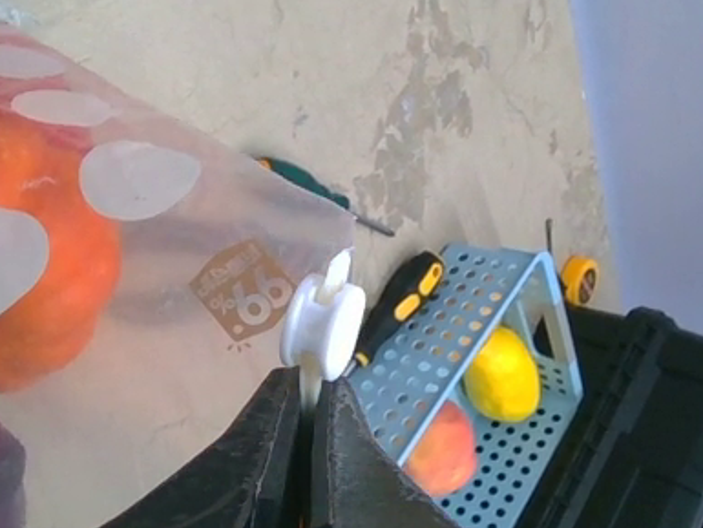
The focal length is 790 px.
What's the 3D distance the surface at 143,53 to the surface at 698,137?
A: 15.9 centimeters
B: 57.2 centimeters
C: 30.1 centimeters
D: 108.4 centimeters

B

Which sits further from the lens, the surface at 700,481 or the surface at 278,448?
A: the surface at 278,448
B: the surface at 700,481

B

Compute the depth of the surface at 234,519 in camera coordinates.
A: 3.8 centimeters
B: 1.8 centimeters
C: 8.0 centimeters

C

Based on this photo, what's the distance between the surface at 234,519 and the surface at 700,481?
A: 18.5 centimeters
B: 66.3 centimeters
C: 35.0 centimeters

B

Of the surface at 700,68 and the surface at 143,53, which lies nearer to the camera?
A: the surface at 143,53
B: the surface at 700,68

A

